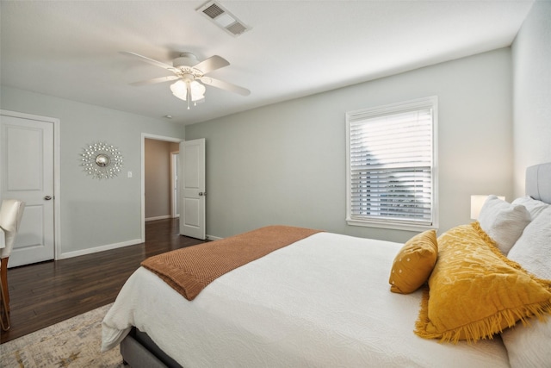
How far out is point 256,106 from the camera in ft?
13.6

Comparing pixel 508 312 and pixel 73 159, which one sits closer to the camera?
pixel 508 312

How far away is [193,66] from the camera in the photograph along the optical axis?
7.29 feet

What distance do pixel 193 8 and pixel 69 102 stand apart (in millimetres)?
3297

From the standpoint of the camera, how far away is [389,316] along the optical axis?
3.14 feet

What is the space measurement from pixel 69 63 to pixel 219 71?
158 centimetres

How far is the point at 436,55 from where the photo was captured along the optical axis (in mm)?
2469

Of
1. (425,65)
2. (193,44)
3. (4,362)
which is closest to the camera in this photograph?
(4,362)

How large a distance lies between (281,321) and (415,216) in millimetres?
2459

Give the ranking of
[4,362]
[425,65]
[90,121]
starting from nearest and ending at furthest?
[4,362] → [425,65] → [90,121]

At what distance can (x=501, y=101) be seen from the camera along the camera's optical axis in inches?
92.2

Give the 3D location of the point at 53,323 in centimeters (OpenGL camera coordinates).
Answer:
(-186, -117, -200)

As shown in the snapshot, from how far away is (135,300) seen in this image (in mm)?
1432

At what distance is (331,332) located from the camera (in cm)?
88

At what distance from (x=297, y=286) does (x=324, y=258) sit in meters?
0.48

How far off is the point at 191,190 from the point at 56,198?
7.03 feet

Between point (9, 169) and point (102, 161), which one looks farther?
point (102, 161)

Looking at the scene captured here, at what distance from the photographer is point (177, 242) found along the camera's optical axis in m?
4.70

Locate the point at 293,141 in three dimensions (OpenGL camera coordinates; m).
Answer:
(0.28, 0.67, -3.78)

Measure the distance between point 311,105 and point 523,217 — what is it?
2860 millimetres

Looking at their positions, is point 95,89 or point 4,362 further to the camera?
point 95,89

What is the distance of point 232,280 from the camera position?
1.30 m

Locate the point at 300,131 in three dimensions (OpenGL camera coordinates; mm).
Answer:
(393, 812, -3697)
